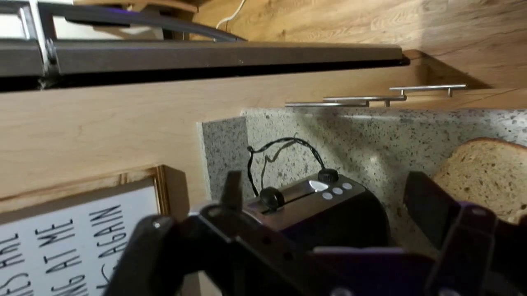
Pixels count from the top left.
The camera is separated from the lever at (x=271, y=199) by 14.1 inches.
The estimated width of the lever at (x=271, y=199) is 1.2 inches.
